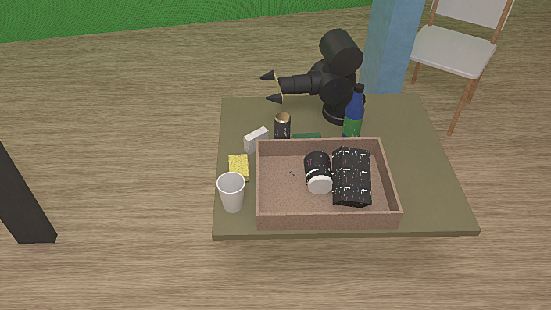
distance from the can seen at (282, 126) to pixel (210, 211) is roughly 1.06 m
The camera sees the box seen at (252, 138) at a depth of 1.40 m.
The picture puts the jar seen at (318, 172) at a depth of 1.27 m.
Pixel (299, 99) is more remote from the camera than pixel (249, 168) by 0.25 m.
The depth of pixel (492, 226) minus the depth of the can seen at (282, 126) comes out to 0.88 m.
